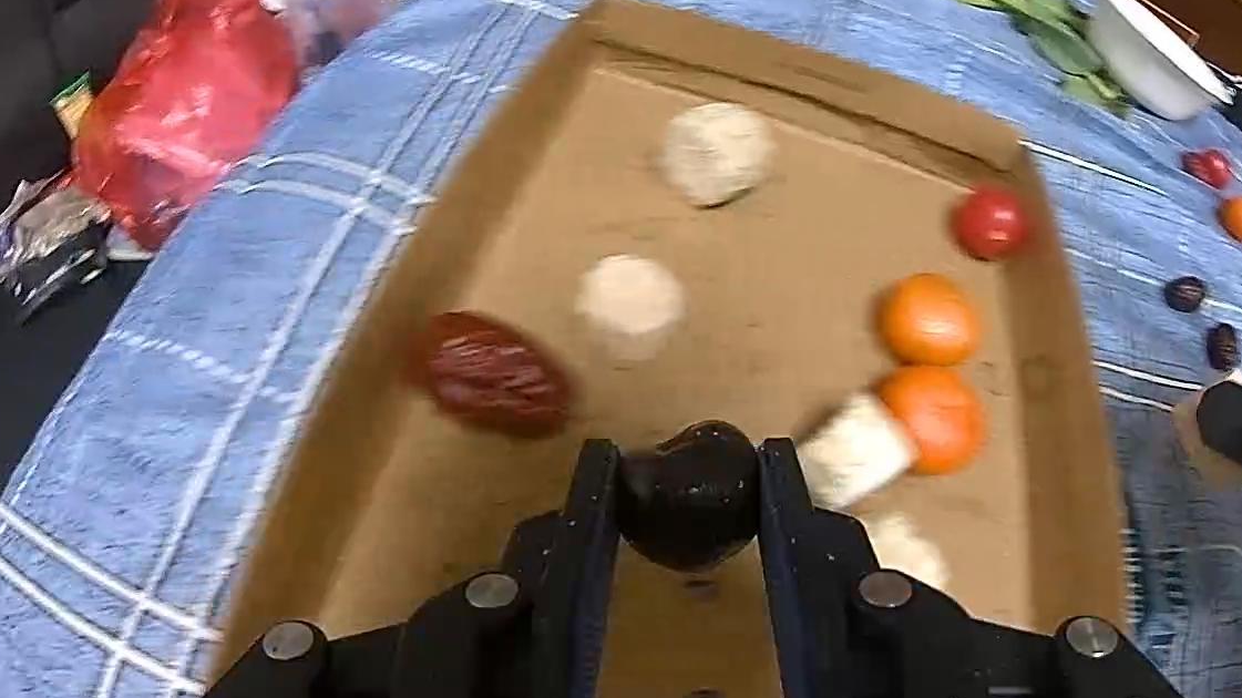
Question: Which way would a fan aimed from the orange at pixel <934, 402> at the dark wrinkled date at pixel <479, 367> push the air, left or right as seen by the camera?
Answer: left

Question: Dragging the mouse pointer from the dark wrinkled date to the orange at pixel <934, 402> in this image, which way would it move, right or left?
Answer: right

